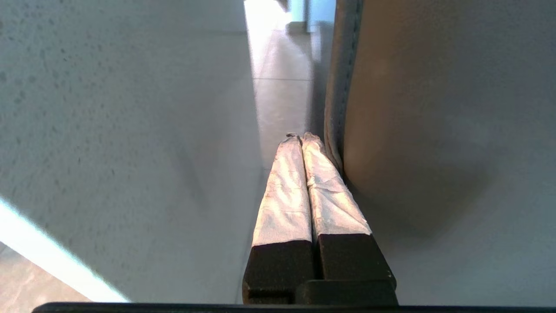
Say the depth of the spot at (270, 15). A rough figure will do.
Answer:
That's 67 inches.
